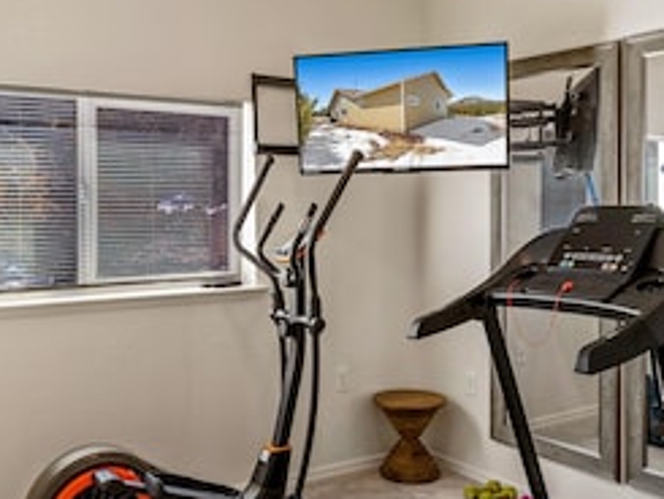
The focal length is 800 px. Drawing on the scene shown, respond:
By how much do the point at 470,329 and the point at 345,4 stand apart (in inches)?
70.1

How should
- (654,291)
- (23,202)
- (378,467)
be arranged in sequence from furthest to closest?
1. (378,467)
2. (23,202)
3. (654,291)

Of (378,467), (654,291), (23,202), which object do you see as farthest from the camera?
(378,467)

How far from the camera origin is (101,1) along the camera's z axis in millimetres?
3324

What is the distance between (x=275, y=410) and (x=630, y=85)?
2.15m

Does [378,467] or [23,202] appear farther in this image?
[378,467]

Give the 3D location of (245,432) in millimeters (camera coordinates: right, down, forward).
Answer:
(-416, 842, 3781)

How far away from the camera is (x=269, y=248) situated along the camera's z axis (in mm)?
3911

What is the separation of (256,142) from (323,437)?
59.7 inches

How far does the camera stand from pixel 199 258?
3798 millimetres

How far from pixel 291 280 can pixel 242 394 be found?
819 mm

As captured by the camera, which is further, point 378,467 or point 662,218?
point 378,467

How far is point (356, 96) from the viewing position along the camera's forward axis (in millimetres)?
3477

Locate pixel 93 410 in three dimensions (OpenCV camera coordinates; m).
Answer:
(-1.02, 0.67, 3.38)

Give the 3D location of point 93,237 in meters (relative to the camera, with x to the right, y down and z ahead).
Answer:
(-1.06, -0.06, 3.47)

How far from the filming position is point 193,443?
3.64 m

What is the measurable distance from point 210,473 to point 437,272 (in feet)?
5.08

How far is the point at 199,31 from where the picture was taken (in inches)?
142

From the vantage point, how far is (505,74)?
128 inches

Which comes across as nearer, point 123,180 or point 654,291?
point 654,291

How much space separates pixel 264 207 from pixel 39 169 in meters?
1.07

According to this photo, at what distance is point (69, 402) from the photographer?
3317 millimetres

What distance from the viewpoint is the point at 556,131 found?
143 inches
